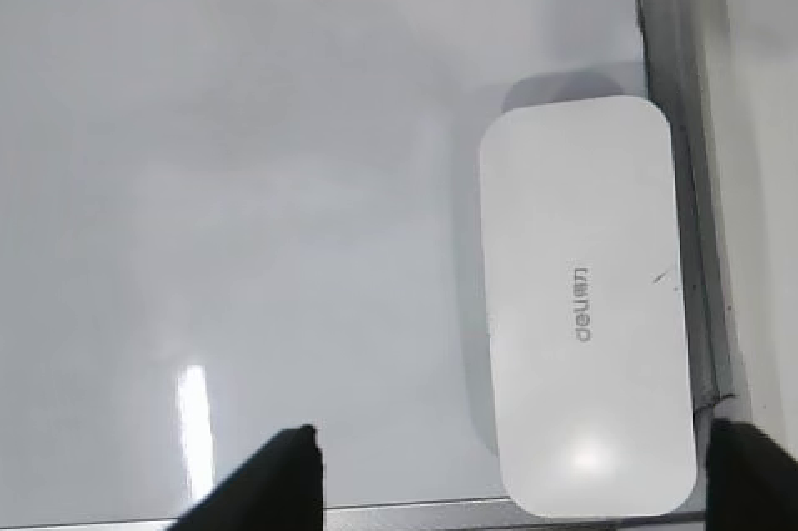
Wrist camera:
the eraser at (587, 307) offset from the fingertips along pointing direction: 13.8 centimeters.
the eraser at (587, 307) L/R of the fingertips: Right.
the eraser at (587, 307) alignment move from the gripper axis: Right 2.7 centimeters, down 3.5 centimeters.
